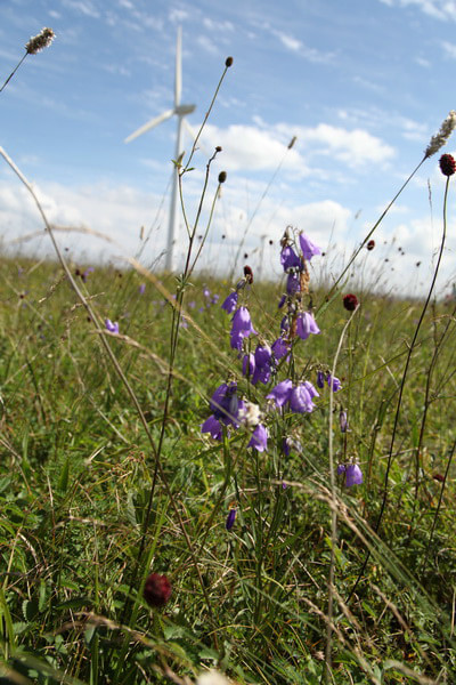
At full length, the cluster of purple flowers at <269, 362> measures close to 0.29 m.
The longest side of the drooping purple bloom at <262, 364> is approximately 0.04 m.
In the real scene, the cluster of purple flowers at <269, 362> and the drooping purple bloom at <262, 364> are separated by 0.01 m, point to point.
